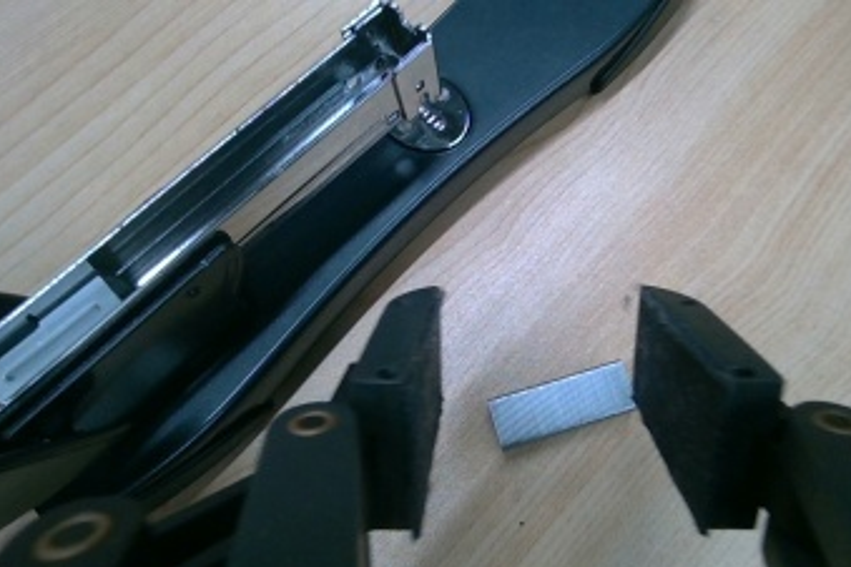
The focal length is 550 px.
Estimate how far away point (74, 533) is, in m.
0.054
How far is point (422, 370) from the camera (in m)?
0.086
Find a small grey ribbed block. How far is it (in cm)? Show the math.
Location: (558, 407)
Edges: (555, 383), (569, 428)
Span in the image = √((569 - 555)² + (428 - 383)²) = 47 px
Actual span ≈ 1.2 cm
Distance from the camera = focal length × actual span / span in the image = 550 × 1.2 / 47 = 14.0 cm
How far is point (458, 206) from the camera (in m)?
0.159
